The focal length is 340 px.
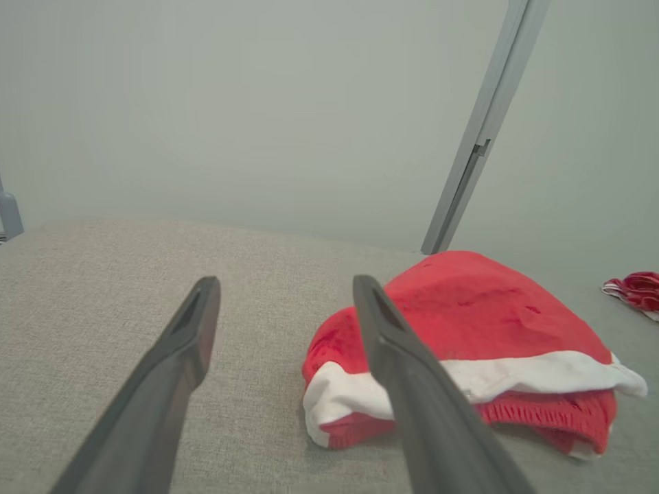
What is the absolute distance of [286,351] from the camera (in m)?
0.251

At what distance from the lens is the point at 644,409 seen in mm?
272

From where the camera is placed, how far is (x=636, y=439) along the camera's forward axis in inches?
9.60

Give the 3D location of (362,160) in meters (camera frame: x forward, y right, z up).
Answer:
(0.708, 0.066, 0.177)

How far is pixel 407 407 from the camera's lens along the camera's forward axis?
68mm

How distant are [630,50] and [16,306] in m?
1.011

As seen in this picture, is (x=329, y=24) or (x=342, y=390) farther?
(x=329, y=24)

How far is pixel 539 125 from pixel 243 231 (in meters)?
0.638

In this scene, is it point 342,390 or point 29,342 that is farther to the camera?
point 29,342

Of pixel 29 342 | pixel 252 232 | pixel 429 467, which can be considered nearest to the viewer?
pixel 429 467

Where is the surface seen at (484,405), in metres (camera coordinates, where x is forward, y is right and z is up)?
(0.217, 0.098, -0.100)

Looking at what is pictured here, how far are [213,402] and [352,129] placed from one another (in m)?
0.595

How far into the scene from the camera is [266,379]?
0.225 m

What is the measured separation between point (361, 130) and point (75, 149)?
58.5 cm

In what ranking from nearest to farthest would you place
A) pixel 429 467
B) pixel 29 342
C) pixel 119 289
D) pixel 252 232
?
pixel 429 467, pixel 29 342, pixel 119 289, pixel 252 232

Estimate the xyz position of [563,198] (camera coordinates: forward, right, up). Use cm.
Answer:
(79.3, 51.5, 10.6)

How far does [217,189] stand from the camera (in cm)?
70.5

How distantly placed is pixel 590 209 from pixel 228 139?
0.810 metres

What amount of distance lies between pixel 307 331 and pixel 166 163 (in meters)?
0.564

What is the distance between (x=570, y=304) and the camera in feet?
1.366

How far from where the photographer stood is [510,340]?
0.799 feet

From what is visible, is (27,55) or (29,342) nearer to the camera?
(29,342)

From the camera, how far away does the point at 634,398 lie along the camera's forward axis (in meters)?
0.282
